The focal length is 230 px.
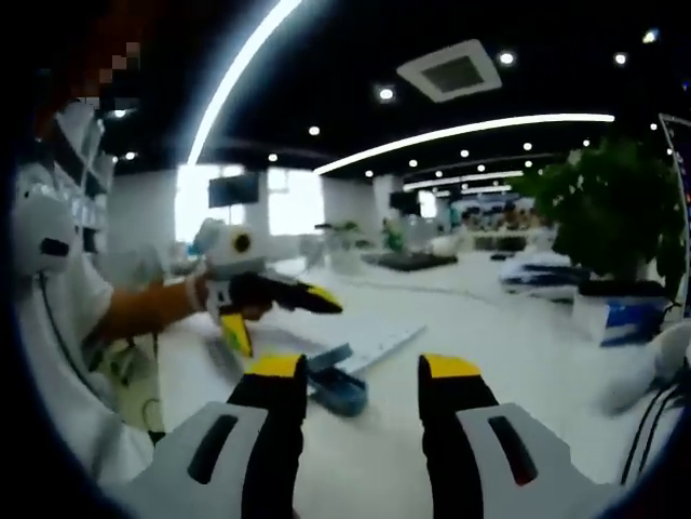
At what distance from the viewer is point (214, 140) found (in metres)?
3.14

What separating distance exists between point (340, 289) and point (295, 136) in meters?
4.32

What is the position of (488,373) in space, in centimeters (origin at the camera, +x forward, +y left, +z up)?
(16.9, -12.4, -11.5)

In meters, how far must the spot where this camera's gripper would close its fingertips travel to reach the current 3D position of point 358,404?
0.06

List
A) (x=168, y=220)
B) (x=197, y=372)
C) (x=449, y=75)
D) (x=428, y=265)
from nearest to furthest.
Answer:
1. (x=197, y=372)
2. (x=428, y=265)
3. (x=449, y=75)
4. (x=168, y=220)

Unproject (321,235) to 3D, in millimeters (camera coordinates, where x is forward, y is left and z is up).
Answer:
(966, 155, 71)

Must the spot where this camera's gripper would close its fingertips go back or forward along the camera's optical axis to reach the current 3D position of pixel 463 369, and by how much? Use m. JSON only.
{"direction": "back", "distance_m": 0.043}

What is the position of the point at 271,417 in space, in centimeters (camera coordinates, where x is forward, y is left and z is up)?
(5.3, 2.7, -5.1)

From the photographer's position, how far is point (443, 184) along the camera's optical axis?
5.06 metres

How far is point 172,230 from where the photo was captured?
3125mm

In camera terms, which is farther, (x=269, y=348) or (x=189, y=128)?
(x=189, y=128)

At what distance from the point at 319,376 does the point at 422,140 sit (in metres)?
4.48

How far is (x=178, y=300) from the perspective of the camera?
273 millimetres

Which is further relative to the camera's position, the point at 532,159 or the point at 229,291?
the point at 532,159

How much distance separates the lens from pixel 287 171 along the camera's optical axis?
15.935 ft

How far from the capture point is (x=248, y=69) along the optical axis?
6.005 feet

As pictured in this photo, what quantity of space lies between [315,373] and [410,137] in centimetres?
450.0

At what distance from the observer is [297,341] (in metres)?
0.28

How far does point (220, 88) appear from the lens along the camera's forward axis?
1649 mm

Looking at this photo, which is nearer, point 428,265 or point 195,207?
point 428,265

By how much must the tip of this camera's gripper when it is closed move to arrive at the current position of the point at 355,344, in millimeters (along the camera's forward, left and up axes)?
(141, 14, -59)

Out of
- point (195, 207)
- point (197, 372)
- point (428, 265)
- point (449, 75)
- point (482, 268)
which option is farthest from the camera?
point (195, 207)

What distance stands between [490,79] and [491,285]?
2755 mm

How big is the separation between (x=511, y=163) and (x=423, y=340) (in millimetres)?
5869

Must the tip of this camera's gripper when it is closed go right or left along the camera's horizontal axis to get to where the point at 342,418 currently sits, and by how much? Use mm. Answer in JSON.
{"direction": "left", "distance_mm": 23}

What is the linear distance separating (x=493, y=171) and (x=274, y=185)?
5.08 metres

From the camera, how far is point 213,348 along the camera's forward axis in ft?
0.81
